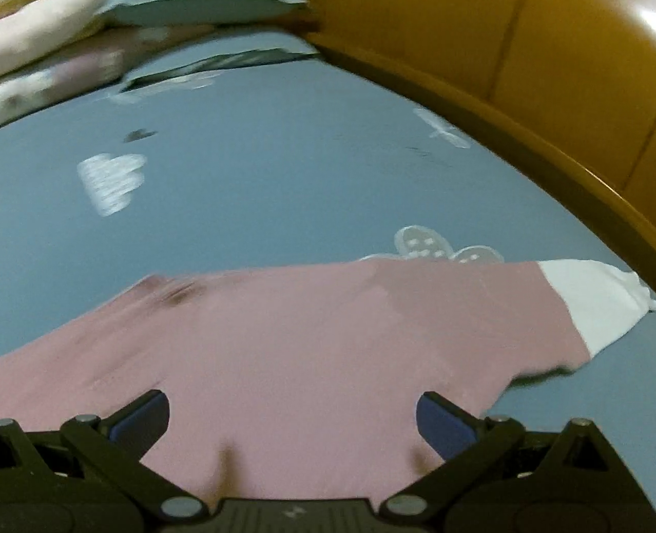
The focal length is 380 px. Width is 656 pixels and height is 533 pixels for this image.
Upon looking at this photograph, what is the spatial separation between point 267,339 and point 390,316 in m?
0.090

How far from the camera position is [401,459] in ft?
0.667

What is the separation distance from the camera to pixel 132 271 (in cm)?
27.9

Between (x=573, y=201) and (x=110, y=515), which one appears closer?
(x=110, y=515)

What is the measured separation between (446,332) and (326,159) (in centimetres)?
25.9

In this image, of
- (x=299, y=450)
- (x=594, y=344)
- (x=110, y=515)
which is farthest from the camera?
(x=594, y=344)

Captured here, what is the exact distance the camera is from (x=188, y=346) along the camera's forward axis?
0.780 ft

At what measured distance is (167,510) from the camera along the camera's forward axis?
53 mm

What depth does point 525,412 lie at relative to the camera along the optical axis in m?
0.243

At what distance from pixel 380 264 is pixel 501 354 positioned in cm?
12.1

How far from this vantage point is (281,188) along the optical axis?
1.267 ft

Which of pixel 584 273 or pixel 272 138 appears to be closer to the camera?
pixel 584 273

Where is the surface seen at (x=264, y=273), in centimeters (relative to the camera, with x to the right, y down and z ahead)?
(-4.8, 0.5, 28.9)

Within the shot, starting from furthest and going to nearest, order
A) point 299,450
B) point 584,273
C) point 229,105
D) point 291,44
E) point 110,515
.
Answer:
1. point 291,44
2. point 229,105
3. point 584,273
4. point 299,450
5. point 110,515

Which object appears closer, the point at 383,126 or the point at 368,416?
the point at 368,416

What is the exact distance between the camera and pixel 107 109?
0.505 metres

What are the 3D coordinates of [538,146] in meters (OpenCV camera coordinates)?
(0.307, -0.179, 0.478)

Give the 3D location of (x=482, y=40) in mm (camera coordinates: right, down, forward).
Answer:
(252, -364, 498)

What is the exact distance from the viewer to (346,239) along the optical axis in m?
0.344

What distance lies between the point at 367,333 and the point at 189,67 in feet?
2.069

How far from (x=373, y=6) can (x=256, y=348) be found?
0.702 meters

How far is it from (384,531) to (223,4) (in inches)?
31.93

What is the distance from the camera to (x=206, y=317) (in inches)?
10.08
